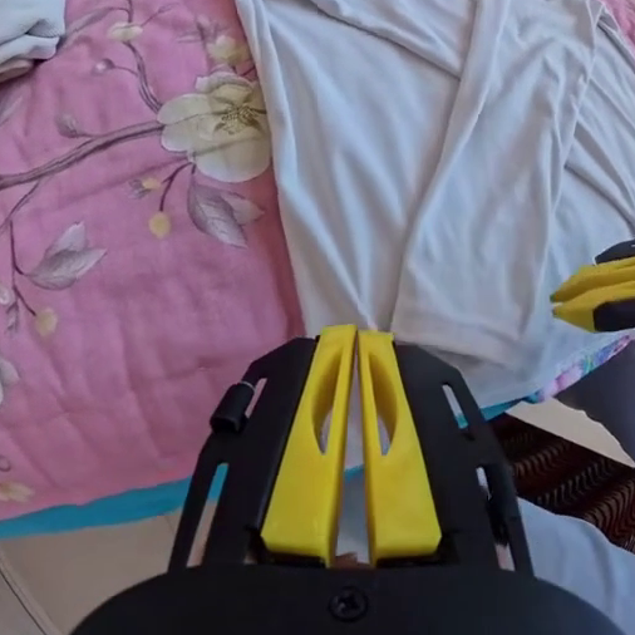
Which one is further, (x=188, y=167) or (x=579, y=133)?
(x=579, y=133)

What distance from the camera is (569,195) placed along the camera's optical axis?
22.6 cm

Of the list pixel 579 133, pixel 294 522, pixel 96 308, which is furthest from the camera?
pixel 579 133

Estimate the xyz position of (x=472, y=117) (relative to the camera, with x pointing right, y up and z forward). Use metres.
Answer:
(0.107, 0.145, 0.213)

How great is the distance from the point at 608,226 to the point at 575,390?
350mm

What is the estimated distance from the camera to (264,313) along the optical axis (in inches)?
8.13

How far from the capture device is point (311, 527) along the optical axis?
2.44 inches

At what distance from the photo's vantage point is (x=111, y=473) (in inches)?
8.12

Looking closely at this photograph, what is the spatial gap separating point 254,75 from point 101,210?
12.6cm

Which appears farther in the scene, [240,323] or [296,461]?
[240,323]

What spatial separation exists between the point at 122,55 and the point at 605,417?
2.246 feet

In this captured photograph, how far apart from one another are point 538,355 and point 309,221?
0.695 feet

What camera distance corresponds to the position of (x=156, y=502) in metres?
0.23

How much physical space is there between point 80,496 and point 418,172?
32.6 cm

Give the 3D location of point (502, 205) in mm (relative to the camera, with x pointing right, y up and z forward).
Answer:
(128, 80, 217)

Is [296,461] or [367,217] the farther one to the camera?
[367,217]

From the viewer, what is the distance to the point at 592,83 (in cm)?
22.9

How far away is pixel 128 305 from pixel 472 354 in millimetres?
224

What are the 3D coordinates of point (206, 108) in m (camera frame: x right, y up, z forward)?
(-0.072, 0.129, 0.194)

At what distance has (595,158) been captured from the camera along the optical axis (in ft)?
0.75

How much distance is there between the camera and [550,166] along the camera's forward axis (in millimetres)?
219

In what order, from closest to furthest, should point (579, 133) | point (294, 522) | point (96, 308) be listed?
1. point (294, 522)
2. point (96, 308)
3. point (579, 133)

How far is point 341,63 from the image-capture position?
0.20 meters
